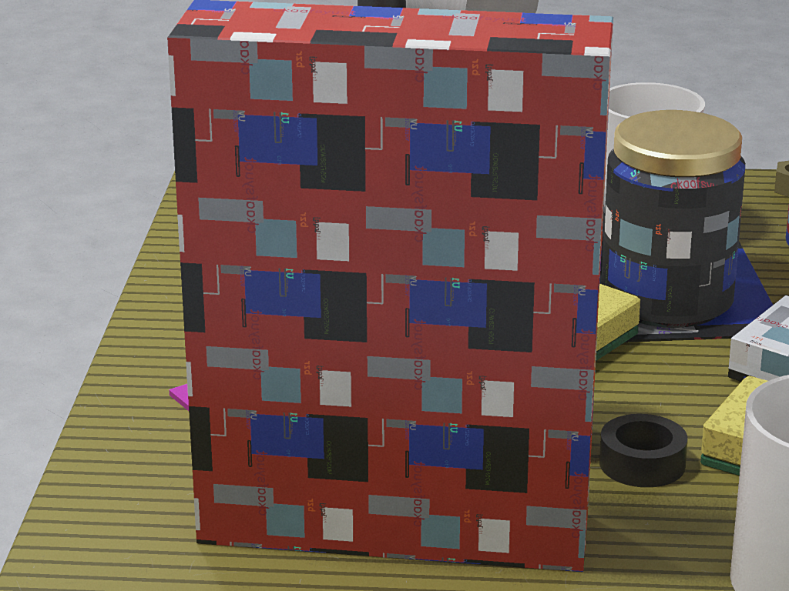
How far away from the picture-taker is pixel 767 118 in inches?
132.67

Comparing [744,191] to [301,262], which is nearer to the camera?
[301,262]

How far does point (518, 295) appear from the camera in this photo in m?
0.934

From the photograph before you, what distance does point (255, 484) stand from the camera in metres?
1.003

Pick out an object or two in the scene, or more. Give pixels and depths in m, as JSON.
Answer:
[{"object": "jar", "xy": [674, 215], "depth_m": 1.197}]

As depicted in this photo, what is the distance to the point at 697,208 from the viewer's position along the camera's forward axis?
3.922 feet

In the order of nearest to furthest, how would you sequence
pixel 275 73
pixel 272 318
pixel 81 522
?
1. pixel 275 73
2. pixel 272 318
3. pixel 81 522

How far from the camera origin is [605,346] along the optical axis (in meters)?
1.204

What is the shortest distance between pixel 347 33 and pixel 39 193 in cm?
225.5

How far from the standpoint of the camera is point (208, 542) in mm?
1024

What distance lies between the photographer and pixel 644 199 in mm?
1200

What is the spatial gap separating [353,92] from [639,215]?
356 millimetres

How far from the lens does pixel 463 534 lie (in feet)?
3.282

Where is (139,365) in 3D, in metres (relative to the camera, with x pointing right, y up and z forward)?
(-0.158, -0.043, 1.200)

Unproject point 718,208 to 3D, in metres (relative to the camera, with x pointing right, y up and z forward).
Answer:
(0.201, 0.054, 1.202)

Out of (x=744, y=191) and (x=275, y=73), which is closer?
(x=275, y=73)

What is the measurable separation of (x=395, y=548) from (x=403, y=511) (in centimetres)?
2.4

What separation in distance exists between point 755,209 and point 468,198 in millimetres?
542
